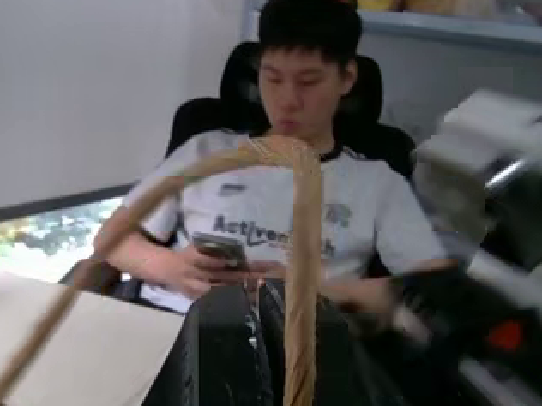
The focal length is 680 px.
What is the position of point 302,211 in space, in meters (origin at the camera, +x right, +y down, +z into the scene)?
(0.003, 0.001, 0.077)

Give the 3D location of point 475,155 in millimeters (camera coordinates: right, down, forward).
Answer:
(65, -15, 228)

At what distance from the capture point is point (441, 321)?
218 millimetres

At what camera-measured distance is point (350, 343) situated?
2.89 inches

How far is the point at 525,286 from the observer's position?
9.01 inches

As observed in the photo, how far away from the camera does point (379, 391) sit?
0.227ft

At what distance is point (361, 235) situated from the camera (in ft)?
3.576

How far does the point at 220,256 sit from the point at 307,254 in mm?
911

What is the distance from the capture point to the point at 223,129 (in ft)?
3.709

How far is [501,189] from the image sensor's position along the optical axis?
22.6 cm

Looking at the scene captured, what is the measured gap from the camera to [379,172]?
1.111 metres

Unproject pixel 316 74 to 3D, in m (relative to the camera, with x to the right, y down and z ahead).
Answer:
(0.064, -0.190, 1.046)

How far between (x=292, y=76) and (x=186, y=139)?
0.660 feet

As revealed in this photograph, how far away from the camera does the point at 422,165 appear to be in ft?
0.793
